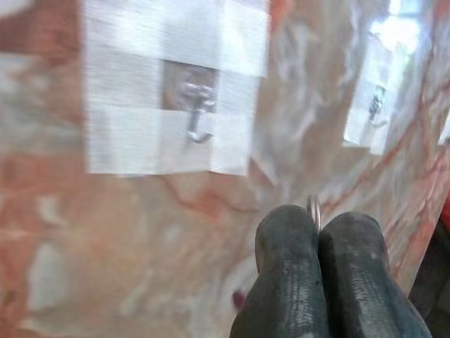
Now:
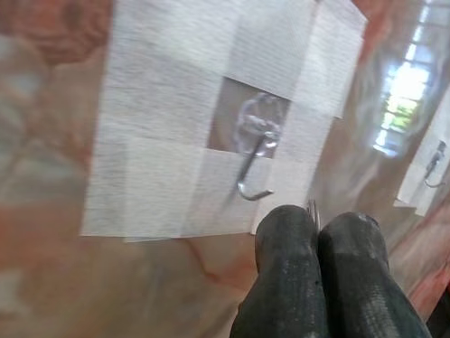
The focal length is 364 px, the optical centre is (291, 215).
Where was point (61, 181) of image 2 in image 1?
[70, 138]
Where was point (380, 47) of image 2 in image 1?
[288, 17]
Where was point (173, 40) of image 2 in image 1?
[122, 41]
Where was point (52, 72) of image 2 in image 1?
[55, 72]
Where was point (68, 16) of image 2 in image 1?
[56, 38]
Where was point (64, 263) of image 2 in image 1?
[81, 192]
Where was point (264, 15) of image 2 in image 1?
[181, 13]
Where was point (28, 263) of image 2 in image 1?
[59, 191]
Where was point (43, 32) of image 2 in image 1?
[45, 50]
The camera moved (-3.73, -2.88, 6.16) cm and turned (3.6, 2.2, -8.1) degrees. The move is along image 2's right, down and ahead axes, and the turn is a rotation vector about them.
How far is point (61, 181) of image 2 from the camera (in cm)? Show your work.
Same point in image 1: (70, 138)
Lens distortion: small
With the camera's turn undone = (70, 138) rotated by (-3.6, -2.2, 8.1) degrees = (65, 129)
Shift in y = 129 - 181 = -52 px
Pixels from centre = 129 - 215 = -86 px
Depth = (focal length * move down - pixels from centre * move ahead) / shift = (364 * (-2.88) - (-86) * 6.16) / (-52) = (-1048.32 - (-529.76)) / (-52) = -518.56 / (-52) = 10.0 cm
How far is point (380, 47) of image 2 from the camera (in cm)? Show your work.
Same point in image 1: (288, 17)
Lens distortion: small
With the camera's turn undone = (288, 17) rotated by (-3.6, -2.2, 8.1) degrees = (300, 46)
Shift in x = 300 - 380 = -80 px
Pixels from centre = 300 - 291 = 9 px
Depth = (focal length * move right - pixels from centre * move ahead) / shift = (364 * (-3.73) - 9 * 6.16) / (-80) = (-1357.72 - 55.44) / (-80) = -1413.16 / (-80) = 17.7 cm
